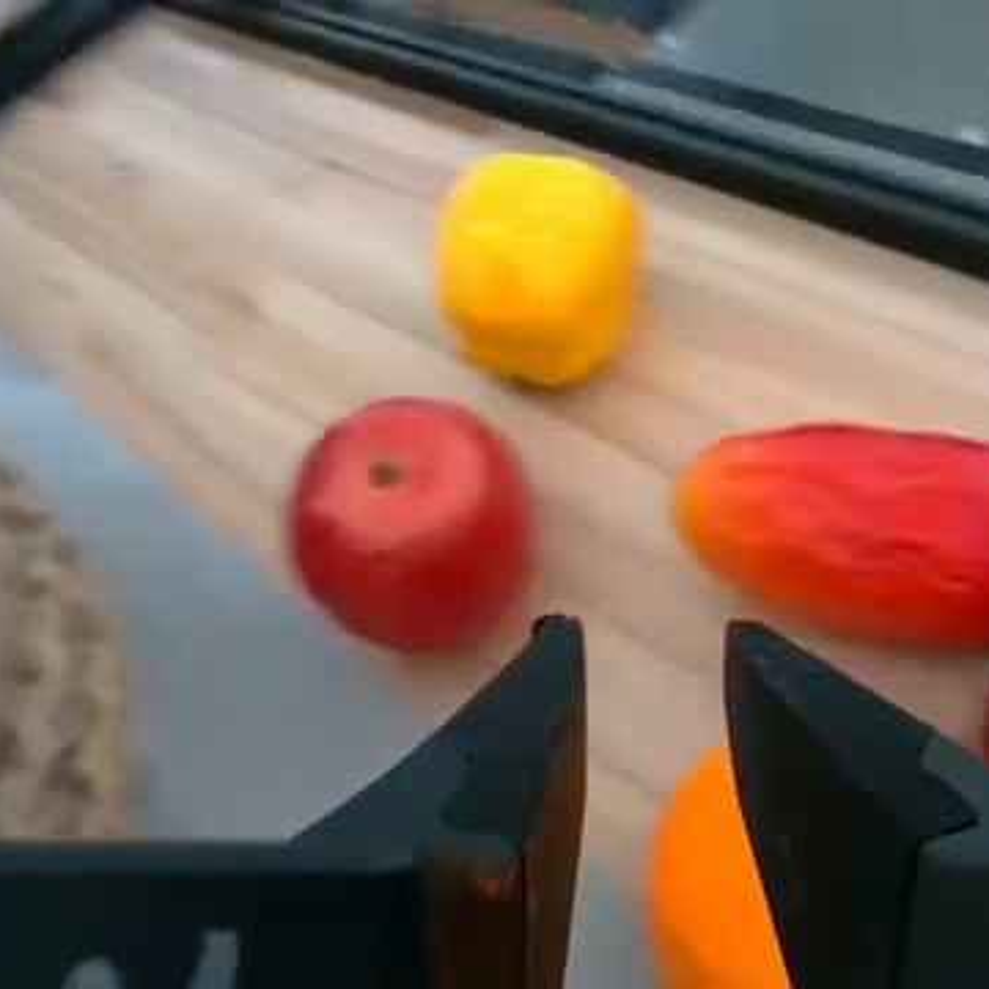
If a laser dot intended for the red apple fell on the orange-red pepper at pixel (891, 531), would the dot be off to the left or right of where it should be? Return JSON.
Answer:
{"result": "right"}
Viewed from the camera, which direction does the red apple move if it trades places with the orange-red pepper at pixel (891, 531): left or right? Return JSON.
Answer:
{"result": "right"}
